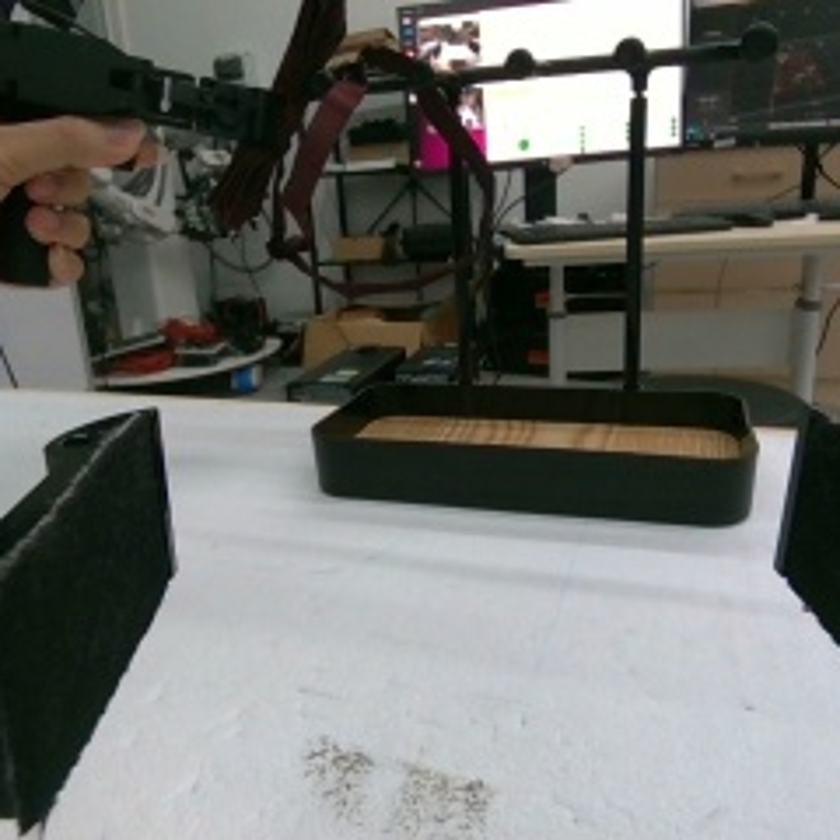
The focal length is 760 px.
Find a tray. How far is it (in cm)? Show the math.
Location: (638, 456)
Edges: (316, 445), (753, 460)
Size in the image = sqrt((753 - 316)**2 + (460 - 445)**2) = 437 px
Real size ~ 18.7 cm
Distance = focal length * real size / size in the image = 760 * 18.7 / 437 = 32.5 cm
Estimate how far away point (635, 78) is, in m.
0.33
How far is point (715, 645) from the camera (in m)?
0.23
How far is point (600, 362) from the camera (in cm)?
192.8
